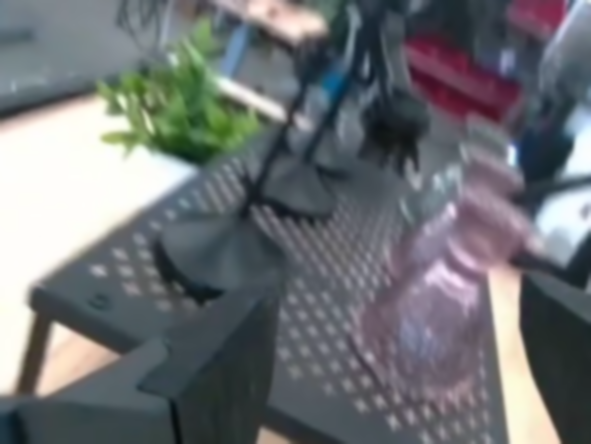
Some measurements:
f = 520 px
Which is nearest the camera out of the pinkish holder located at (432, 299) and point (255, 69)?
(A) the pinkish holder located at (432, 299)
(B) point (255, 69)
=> A
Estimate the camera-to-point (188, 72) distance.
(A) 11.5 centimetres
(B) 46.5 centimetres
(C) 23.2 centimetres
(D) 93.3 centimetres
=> B
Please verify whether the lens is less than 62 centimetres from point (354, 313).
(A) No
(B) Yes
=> B
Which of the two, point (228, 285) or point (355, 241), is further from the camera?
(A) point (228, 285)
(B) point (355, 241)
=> B
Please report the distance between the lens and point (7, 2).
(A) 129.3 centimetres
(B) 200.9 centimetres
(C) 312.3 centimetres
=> C
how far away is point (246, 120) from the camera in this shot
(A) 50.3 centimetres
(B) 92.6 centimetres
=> A
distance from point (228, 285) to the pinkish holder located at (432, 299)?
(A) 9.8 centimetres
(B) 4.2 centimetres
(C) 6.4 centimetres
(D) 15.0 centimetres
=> A
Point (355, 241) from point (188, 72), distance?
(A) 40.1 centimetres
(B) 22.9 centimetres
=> B
